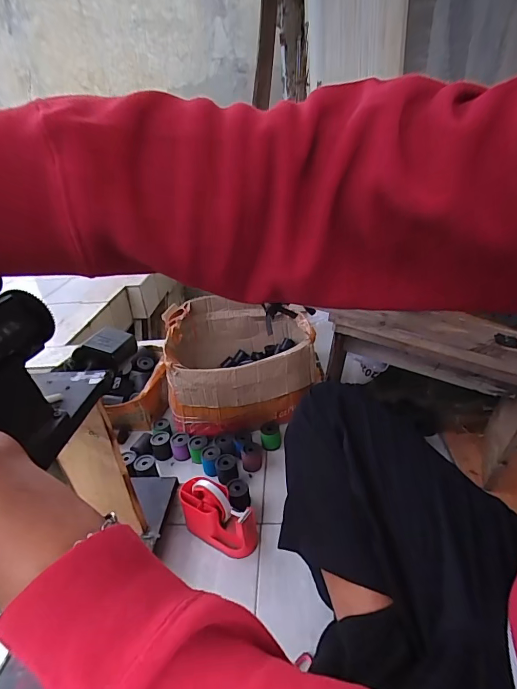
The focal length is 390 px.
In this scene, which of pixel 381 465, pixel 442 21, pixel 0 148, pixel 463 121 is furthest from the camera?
pixel 442 21

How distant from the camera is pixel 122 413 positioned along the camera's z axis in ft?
3.165

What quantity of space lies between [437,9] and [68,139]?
2.523ft

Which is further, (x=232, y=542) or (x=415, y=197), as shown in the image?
(x=232, y=542)

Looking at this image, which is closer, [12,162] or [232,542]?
[12,162]

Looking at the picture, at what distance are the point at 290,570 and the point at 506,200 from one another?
2.081 feet

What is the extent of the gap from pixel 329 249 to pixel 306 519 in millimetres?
445

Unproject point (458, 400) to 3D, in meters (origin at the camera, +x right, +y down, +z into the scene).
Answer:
(0.491, 0.138, 0.954)

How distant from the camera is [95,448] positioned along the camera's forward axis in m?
0.574

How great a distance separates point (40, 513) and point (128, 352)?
404mm

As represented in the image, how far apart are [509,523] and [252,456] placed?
18.57 inches

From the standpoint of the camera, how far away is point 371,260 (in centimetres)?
24.7

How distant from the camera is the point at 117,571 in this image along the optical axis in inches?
8.21

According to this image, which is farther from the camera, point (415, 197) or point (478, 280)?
point (478, 280)

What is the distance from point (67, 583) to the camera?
0.641ft

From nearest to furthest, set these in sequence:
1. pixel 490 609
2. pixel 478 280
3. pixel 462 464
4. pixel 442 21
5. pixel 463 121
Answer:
pixel 463 121, pixel 478 280, pixel 490 609, pixel 442 21, pixel 462 464

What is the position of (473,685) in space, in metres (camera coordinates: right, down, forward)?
(0.200, 0.317, 0.361)

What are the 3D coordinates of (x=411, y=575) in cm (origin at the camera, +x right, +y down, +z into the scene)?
(17.9, 27.1, 45.5)

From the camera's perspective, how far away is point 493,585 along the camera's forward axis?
17.23 inches

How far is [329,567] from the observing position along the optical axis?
1.694ft

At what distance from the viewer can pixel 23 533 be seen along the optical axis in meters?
0.207

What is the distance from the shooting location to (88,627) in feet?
0.616

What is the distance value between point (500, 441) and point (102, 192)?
80.6 cm
